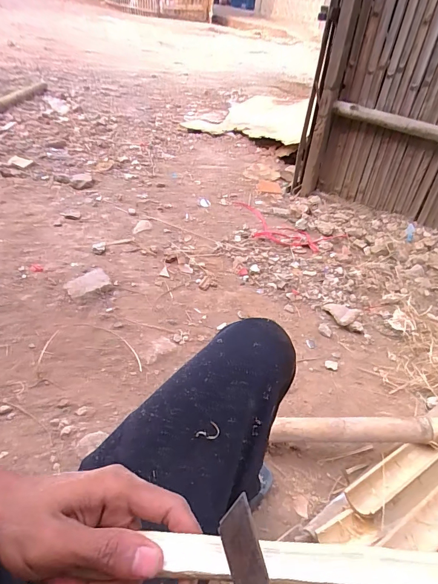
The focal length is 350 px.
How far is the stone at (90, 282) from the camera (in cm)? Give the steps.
Edge pixels: (68, 295), (108, 276)
True size ≈ 14.3 cm
Apparent size = √((108 - 68)² + (295 - 276)²) = 44 px
Distance from the camera = focal length · true size / apparent size = 350 · 14.3 / 44 = 113.8 cm
